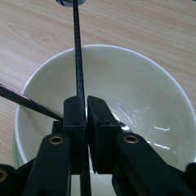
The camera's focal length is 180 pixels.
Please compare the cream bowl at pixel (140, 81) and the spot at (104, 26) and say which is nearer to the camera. The cream bowl at pixel (140, 81) is closer to the camera.
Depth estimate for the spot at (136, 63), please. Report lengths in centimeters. 15.3 centimeters or so.
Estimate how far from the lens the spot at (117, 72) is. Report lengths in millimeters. I'd estimate 164 millimeters.
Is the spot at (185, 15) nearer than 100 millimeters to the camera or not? no
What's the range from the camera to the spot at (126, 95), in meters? The camera is 0.176 meters from the spot at (126, 95).
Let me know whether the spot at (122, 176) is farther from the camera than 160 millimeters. no
